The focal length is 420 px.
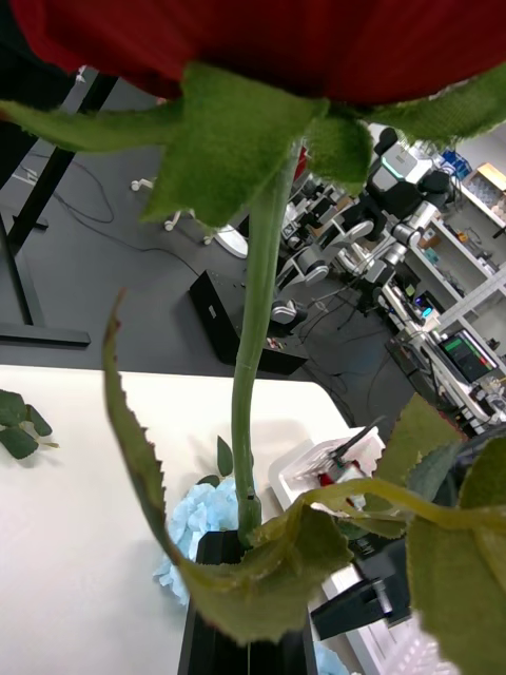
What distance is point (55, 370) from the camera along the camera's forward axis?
53.7 centimetres

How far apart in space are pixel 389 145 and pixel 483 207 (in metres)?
4.056

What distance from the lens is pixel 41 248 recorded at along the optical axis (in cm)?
191.8

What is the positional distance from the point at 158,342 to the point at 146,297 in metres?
0.318

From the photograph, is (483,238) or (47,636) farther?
(483,238)

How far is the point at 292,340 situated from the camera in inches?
110.29

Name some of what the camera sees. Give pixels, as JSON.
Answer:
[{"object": "rose stem", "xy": [256, 359]}]

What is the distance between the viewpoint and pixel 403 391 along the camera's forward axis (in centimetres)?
427.4

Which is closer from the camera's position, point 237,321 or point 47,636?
point 47,636

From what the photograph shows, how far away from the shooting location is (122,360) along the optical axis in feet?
5.972

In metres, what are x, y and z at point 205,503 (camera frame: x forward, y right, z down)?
(0.461, -0.051, 0.186)

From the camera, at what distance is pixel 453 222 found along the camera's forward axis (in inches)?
222.15

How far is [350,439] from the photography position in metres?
0.736

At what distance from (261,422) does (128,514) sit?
0.359m

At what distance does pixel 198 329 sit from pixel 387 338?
11.756ft

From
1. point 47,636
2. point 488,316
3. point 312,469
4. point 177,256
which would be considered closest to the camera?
point 47,636

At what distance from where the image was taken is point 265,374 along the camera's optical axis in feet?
8.563

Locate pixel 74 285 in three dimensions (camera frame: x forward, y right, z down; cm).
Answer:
(191.0, -81.7, -24.3)
